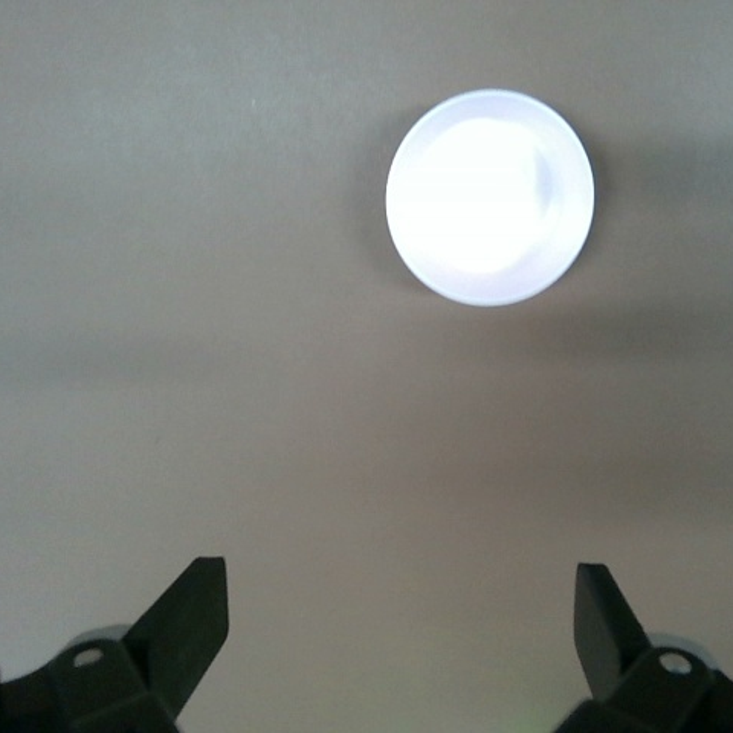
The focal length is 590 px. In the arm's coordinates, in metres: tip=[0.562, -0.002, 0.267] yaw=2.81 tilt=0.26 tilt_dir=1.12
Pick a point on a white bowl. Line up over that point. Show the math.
White bowl: at (490, 182)
Going straight down, the gripper lands at: (436, 334)
Offset right in the picture ≈ 0.037 m
Offset up in the picture ≈ 0.102 m
Picture right, in the arm's axes = (cos(yaw), sin(yaw)) = (cos(2.81), sin(2.81)) = (-0.946, 0.326)
Picture up, in the arm's axes = (-sin(yaw), cos(yaw)) = (-0.326, -0.946)
Move = offset right · picture right + offset up · picture up = 0.037 · (-0.946, 0.326) + 0.102 · (-0.326, -0.946) = (-0.068, -0.084) m
Target = tip + move = (0.562, -0.002) + (-0.068, -0.084) = (0.494, -0.086) m
Length of the move = √((-0.068)² + (-0.084)²) = 0.108 m
Lined up to begin with (within 0.02 m)? 0.108 ≥ 0.02, so no
